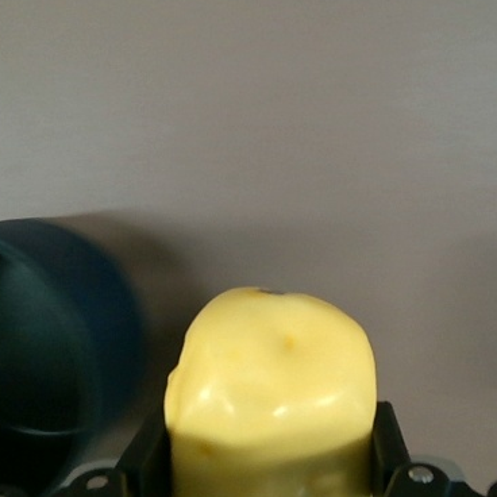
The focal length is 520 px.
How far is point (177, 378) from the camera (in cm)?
14.2
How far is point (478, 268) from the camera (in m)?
0.32
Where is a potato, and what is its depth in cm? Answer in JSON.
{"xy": [272, 430], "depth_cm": 13.1}
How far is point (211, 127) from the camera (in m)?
0.33
